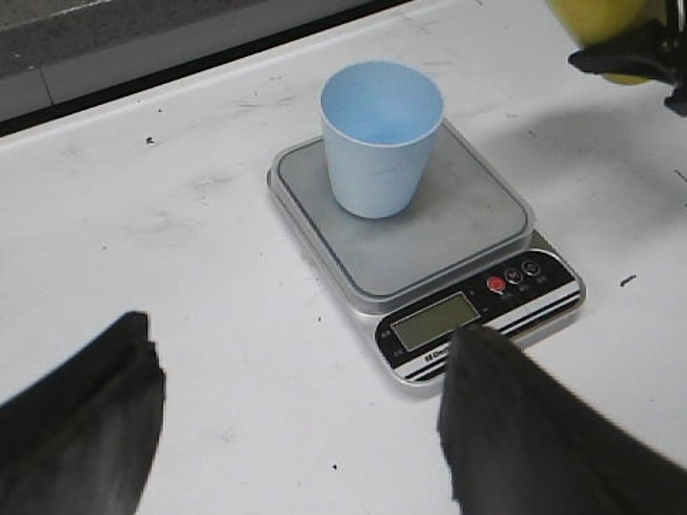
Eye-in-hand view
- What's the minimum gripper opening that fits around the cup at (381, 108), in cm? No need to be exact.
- roughly 6 centimetres
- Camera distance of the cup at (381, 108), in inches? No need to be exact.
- roughly 18 inches
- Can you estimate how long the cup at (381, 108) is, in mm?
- roughly 100 millimetres
